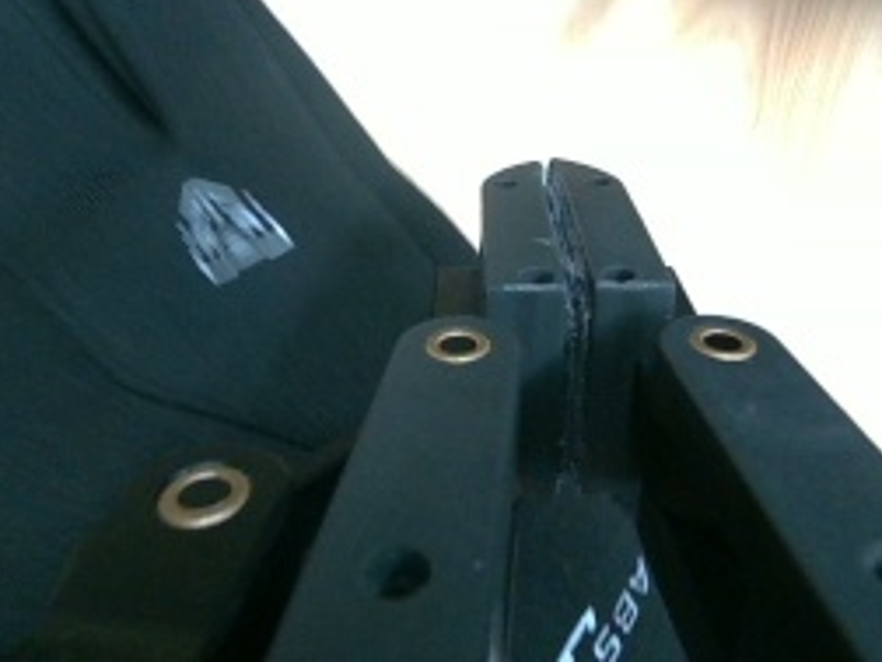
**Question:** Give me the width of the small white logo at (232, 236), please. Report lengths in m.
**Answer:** About 0.014m across.

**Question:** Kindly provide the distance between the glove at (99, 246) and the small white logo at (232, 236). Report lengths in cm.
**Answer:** About 2.2cm, straight-line.

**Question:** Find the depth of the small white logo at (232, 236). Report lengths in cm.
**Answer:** That's 13.8cm.

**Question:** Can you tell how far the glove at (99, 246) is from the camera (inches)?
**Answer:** I'd estimate 5.1in.

